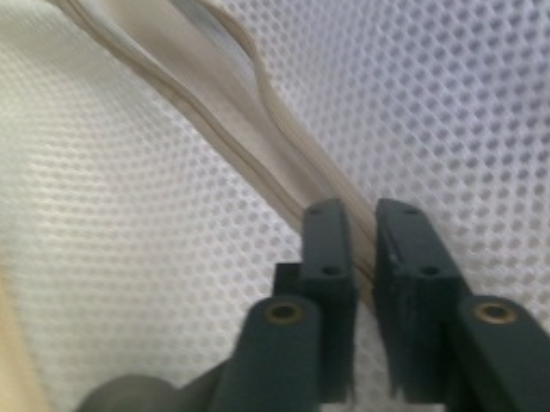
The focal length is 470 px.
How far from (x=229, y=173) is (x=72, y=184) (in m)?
0.05

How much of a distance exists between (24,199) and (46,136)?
31 mm

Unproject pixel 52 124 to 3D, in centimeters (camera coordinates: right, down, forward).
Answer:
(-7.6, -2.8, 16.9)

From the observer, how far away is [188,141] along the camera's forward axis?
0.15 meters

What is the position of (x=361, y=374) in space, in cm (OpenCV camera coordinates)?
(1.7, 3.3, 9.1)

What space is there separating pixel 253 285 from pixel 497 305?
0.186 feet

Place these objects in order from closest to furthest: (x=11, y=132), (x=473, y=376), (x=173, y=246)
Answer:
(x=473, y=376) → (x=173, y=246) → (x=11, y=132)

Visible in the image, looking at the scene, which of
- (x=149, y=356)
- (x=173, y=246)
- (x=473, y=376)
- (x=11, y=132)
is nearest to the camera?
(x=473, y=376)

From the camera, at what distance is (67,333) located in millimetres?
110

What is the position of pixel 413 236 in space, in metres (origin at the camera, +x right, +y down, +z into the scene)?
(0.026, 0.006, 0.085)

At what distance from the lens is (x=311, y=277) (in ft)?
0.25

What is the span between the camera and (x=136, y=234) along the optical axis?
133mm

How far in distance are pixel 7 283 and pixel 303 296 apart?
106 millimetres

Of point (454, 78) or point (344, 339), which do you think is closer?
point (344, 339)

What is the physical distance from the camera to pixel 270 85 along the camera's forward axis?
151 millimetres

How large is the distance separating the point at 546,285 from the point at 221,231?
7.8cm

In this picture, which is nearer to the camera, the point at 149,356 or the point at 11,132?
the point at 149,356

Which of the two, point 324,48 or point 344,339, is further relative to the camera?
point 324,48

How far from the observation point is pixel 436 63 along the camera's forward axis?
0.12 m

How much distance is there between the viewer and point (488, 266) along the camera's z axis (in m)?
0.10

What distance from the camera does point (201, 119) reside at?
0.15 metres

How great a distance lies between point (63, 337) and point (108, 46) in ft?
0.37

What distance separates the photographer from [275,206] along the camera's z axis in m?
0.12
